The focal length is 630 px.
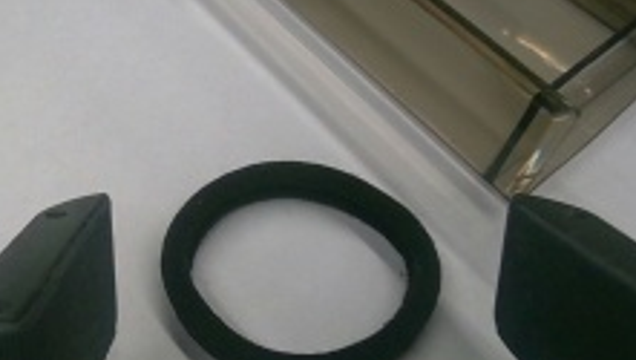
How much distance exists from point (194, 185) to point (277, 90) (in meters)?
0.03

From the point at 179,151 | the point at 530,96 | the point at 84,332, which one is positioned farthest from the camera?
the point at 179,151

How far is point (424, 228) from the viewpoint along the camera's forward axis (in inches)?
4.68

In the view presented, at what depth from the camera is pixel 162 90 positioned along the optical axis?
0.14m

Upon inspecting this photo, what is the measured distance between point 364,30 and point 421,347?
63 millimetres

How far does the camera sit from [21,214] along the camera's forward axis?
0.12 meters

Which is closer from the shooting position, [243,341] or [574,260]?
[574,260]

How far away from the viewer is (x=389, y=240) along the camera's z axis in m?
0.12

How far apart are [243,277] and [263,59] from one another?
5.4 cm

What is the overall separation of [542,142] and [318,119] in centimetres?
4.6

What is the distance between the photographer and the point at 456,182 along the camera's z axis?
131mm

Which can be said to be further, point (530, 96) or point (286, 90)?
point (286, 90)

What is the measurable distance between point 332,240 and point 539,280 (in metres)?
0.04

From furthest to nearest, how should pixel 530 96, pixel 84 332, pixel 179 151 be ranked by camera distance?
1. pixel 179 151
2. pixel 530 96
3. pixel 84 332

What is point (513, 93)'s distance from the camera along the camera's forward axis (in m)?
0.11

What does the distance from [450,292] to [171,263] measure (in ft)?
0.17

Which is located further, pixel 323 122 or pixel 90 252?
pixel 323 122

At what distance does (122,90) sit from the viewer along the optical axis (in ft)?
0.44

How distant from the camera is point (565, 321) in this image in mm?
78

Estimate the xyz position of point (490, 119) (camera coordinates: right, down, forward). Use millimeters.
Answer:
(30, -11, 116)

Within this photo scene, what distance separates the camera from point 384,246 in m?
0.12

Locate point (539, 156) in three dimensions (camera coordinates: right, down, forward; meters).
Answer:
(0.039, -0.004, 0.117)

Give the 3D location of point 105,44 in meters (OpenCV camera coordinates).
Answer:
(-0.049, -0.032, 0.141)
